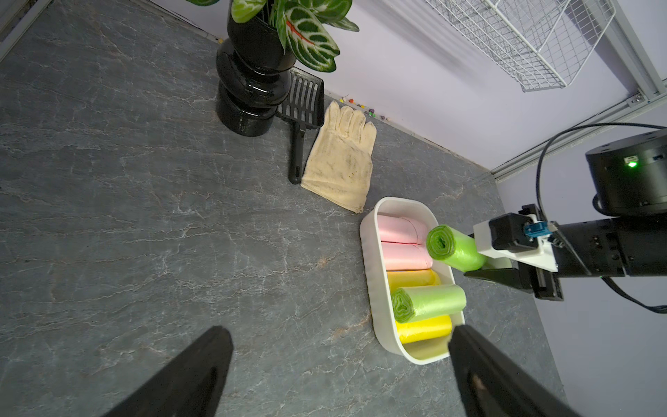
Question: Distance of the white storage box near 368,260 from the lens, in mm? Number only.
Answer: 404

Question: Does the white storage box near 368,260 lie left or right of the jaws?
Answer: right

